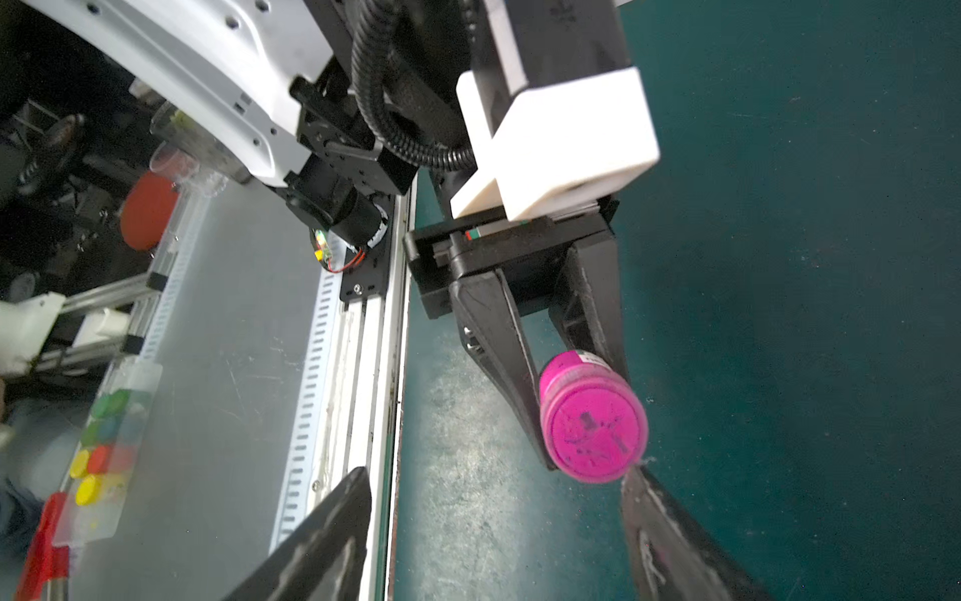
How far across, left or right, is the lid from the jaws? Close to 0.032 metres to the right.
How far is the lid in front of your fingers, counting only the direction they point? 0.016 metres along the approach axis.
